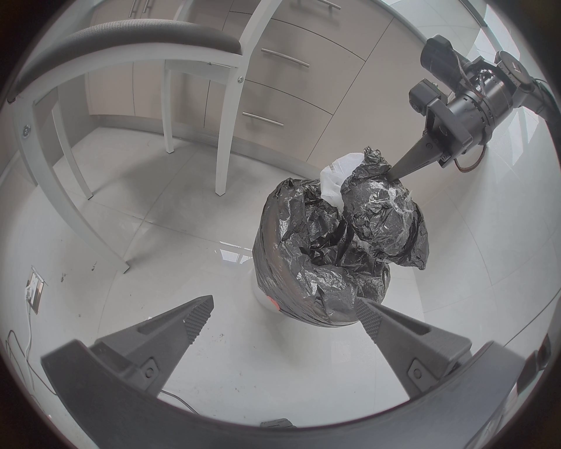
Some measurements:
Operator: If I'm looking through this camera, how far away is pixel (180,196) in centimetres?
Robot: 43.4
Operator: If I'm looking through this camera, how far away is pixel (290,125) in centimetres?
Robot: 50.1
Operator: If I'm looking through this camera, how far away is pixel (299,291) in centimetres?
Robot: 15.4
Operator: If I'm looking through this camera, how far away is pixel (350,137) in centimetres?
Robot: 51.1
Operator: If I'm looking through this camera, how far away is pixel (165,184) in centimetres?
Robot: 43.4
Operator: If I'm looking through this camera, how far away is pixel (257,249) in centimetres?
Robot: 21.2
